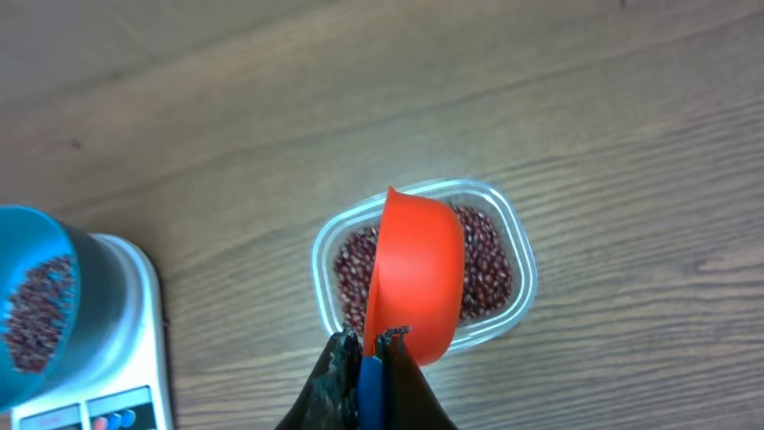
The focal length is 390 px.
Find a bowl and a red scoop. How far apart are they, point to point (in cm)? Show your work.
Bowl: pixel (35, 298), depth ≈ 37.0 cm
Red scoop: pixel (416, 274), depth ≈ 11.7 cm
Gap in the image plane ≈ 34.8 cm
Depth gap = 37.0 − 11.7 = 25.3 cm
Distance = √(gap in the image plane² + depth gap²) = √(34.8² + 25.3²) = 43.0 cm
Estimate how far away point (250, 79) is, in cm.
44.2
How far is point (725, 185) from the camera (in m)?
0.325
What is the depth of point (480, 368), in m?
0.325
